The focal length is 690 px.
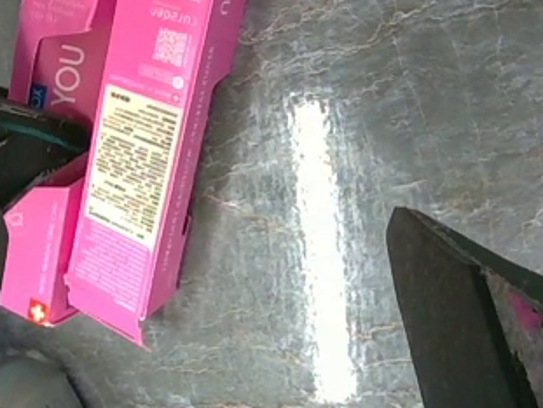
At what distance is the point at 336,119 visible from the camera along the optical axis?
0.808ft

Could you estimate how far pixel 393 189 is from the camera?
24.4 centimetres

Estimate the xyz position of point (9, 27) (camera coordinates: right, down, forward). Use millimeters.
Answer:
(-120, -81, 297)

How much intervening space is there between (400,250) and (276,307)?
129mm

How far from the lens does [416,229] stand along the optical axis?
0.450ft

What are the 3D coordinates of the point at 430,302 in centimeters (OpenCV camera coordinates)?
(2.9, 1.8, 13.0)

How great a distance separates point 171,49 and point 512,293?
0.16 metres

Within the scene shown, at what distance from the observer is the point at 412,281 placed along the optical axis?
141mm

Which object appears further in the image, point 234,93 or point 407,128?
point 234,93

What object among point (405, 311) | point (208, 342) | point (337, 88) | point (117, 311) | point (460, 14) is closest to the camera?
point (405, 311)

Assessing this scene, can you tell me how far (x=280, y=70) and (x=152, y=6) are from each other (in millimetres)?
53

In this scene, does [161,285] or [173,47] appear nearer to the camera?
[173,47]

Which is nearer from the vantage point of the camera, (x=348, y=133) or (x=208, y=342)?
(x=348, y=133)

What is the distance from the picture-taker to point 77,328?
12.44 inches

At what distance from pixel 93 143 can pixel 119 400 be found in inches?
5.02

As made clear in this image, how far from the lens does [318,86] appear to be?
9.68 inches

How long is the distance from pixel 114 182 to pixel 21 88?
56 mm

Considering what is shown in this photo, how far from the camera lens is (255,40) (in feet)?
0.82

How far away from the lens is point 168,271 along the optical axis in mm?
269

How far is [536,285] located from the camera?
4.13 inches

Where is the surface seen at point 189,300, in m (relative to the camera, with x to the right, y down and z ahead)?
(-0.035, 0.040, 0.288)

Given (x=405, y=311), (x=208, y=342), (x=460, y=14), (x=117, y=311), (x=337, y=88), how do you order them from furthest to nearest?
(x=208, y=342)
(x=117, y=311)
(x=337, y=88)
(x=460, y=14)
(x=405, y=311)

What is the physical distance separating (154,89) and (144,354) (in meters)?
0.13
